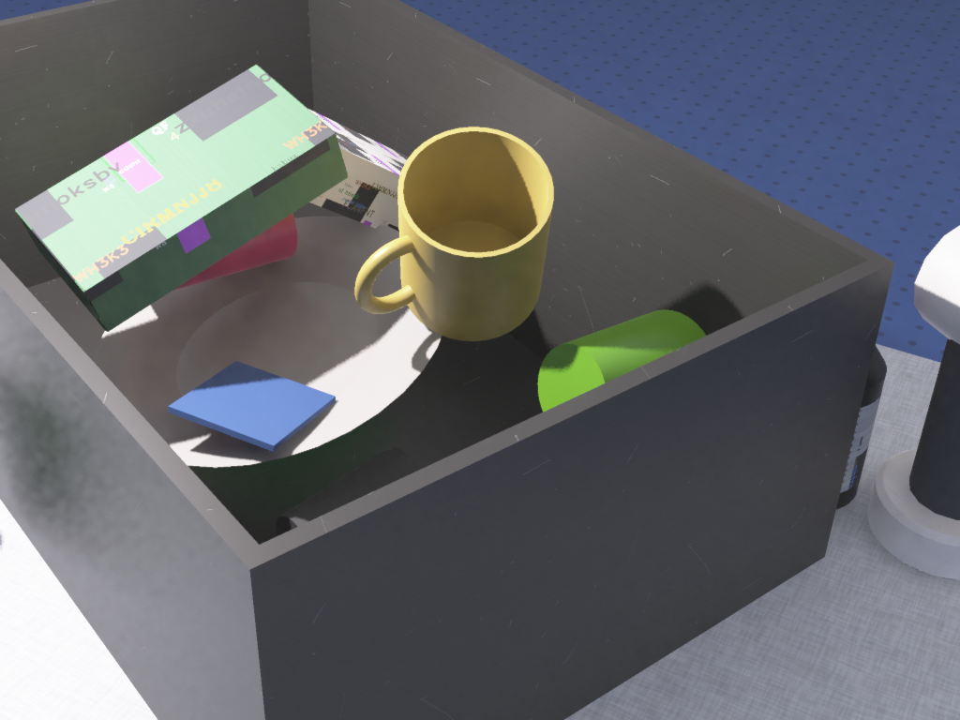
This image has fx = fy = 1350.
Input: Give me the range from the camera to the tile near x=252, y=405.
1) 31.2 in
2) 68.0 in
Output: 1
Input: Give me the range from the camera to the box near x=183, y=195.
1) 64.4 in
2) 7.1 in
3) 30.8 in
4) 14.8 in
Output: 3
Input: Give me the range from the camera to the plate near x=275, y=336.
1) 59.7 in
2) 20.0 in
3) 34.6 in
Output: 3
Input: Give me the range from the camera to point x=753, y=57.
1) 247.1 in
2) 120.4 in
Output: 2
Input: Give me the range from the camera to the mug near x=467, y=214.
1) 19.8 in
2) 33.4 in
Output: 2
